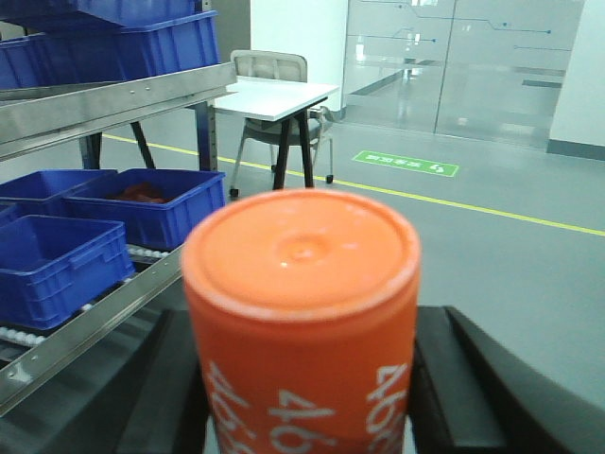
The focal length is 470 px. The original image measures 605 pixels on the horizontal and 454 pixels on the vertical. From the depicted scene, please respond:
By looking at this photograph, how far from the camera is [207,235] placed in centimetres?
8.9

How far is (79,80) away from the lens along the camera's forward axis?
1364 millimetres

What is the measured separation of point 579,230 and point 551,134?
141.8cm

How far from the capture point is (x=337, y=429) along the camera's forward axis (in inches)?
3.19

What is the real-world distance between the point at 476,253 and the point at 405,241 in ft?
7.66

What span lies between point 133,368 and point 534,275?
2.29 m

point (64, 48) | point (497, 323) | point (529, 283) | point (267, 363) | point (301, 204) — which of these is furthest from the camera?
point (529, 283)

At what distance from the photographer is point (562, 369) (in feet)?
5.18

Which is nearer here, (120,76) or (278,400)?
(278,400)

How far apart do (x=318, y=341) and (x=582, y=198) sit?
3.32 m

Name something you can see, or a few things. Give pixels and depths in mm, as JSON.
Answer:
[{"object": "orange capacitor", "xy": [301, 313], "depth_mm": 71}]

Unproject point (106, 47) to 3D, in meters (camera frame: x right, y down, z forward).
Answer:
(-0.544, -0.455, 1.312)

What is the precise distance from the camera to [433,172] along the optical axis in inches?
128.36

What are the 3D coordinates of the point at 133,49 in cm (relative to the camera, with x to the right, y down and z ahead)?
(-45.9, -44.1, 128.7)

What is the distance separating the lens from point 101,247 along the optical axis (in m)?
1.33

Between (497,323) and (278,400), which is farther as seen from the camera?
(497,323)

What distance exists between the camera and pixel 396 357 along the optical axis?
0.265 feet

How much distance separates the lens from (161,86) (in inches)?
51.52
